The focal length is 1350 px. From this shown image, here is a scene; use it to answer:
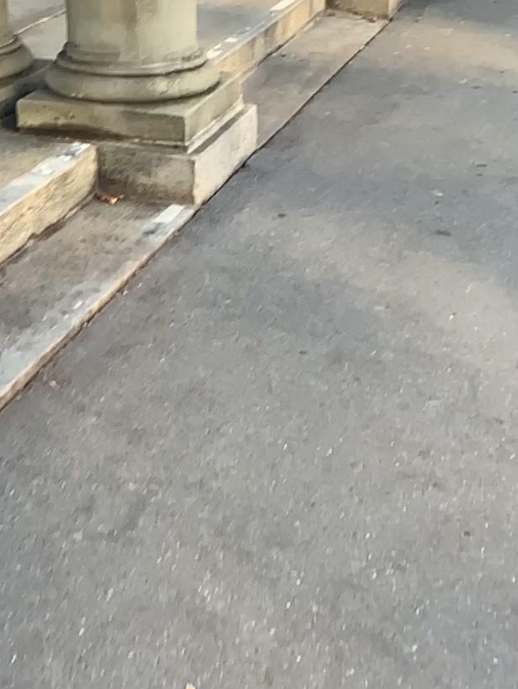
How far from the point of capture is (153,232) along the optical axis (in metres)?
3.84

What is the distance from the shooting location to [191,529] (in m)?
2.57

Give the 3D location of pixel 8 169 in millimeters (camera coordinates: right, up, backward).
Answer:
(-729, 509, -3867)

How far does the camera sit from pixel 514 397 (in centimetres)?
309

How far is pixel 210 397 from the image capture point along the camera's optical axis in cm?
302

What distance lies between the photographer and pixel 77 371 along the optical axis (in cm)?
309

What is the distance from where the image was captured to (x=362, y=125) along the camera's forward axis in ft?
15.9

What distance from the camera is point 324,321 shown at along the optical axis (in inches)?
134

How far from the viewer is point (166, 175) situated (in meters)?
4.11

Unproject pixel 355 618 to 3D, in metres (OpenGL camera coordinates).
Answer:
(0.16, -0.47, -2.36)

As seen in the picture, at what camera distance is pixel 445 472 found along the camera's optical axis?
280 cm
